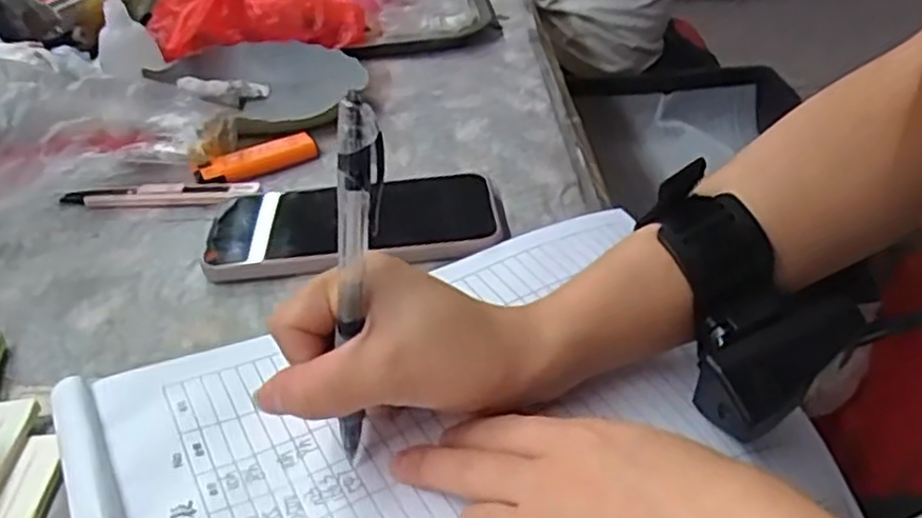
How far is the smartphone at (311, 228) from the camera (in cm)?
44.3
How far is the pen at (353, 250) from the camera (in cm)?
27.8
